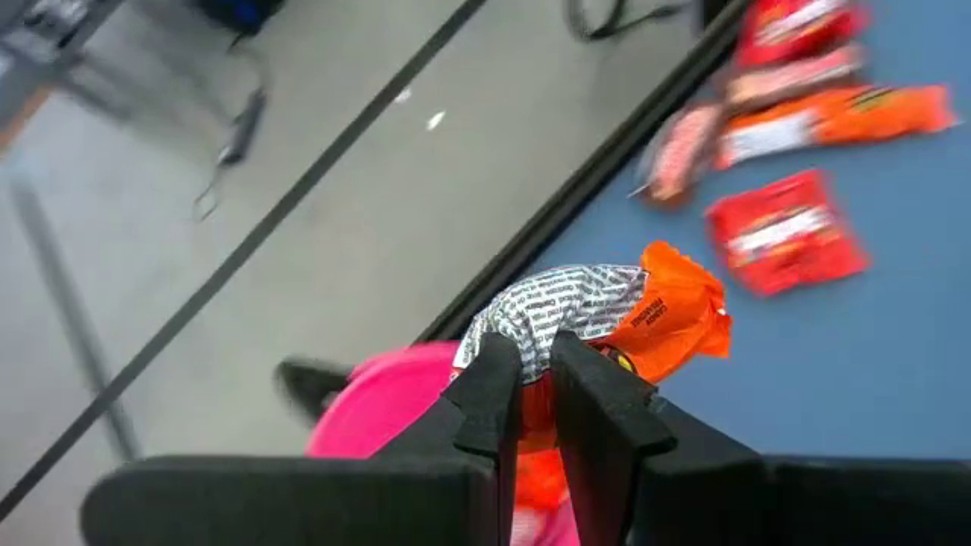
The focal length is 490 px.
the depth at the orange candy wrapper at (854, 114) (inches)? 12.4 inches
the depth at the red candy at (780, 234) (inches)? 12.4 inches
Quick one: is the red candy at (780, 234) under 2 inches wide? No
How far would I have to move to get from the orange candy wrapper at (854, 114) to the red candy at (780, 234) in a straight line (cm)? 9.2 centimeters
